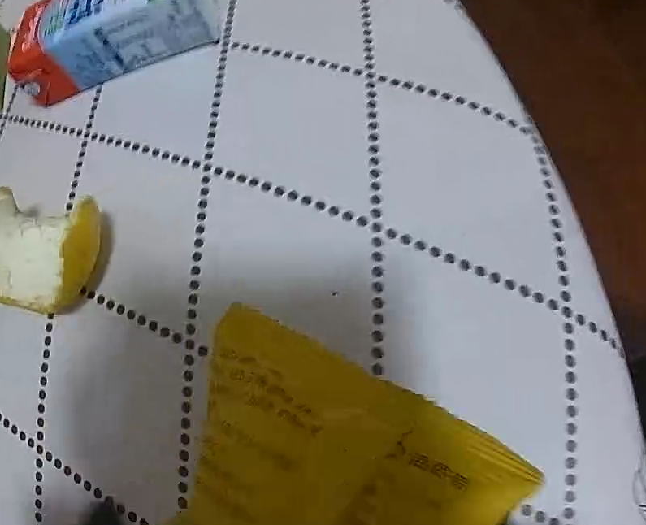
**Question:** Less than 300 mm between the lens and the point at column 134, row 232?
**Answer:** Yes.

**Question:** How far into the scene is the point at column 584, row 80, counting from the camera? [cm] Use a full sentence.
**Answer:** The estimated depth of the point at column 584, row 80 from the camera is 68.1 cm.

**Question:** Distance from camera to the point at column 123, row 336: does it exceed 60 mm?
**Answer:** Yes.

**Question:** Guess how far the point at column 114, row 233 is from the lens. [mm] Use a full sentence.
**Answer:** The point at column 114, row 233 has a depth from the camera of 165 mm.

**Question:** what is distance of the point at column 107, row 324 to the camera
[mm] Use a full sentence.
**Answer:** The point at column 107, row 324 lies at roughly 154 mm from the camera.

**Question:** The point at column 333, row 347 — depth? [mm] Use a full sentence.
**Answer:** Relative to the camera, the point at column 333, row 347 sits at a depth of 140 mm.

